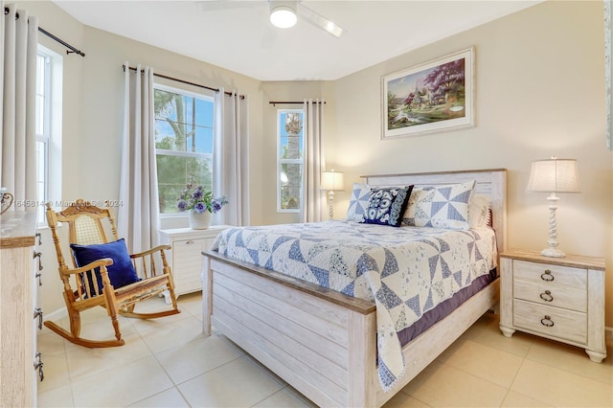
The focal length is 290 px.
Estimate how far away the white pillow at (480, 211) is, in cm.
248.8
